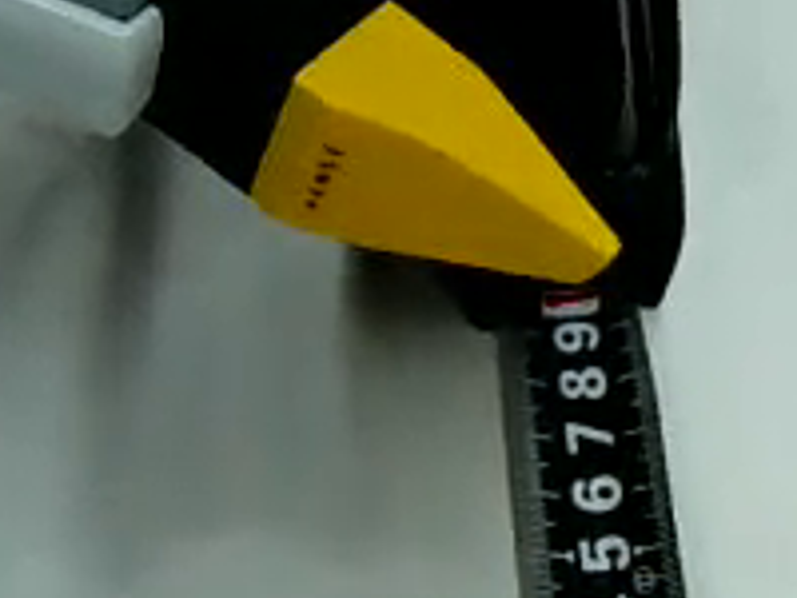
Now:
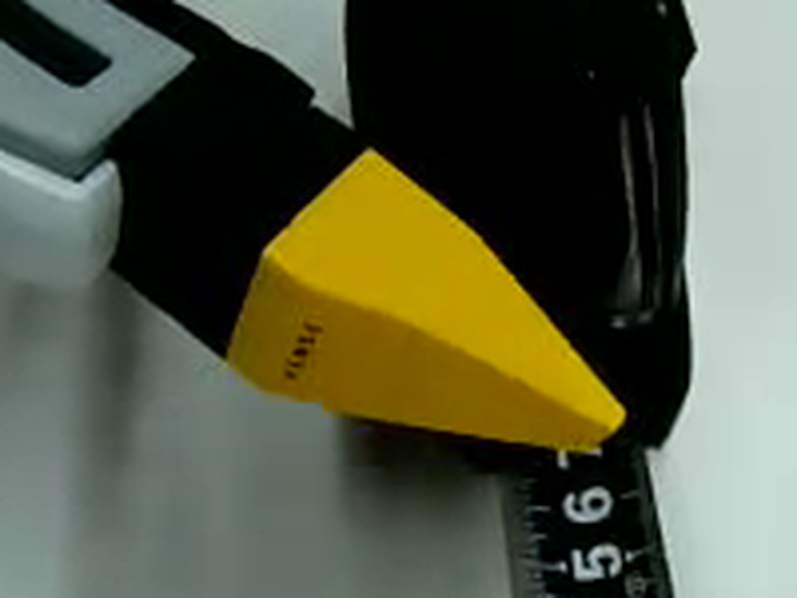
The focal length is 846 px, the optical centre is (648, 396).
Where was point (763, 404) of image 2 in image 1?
[754, 298]
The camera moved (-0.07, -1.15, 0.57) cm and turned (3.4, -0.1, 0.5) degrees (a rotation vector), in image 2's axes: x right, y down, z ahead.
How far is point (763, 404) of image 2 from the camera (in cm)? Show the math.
Same point in image 1: (754, 298)
Lens distortion: small
Without the rotation = (754, 298) rotated by (-3.4, 0.1, -0.5) degrees = (754, 348)
Shift in y = 348 - 404 = -56 px
Pixels from centre = 348 - 396 = -48 px
Depth = (focal length * move down - pixels from centre * move ahead) / shift = (846 * (-1.15) - (-48) * 0.57) / (-56) = (-972.9 - (-27.36)) / (-56) = -945.54 / (-56) = 16.9 cm
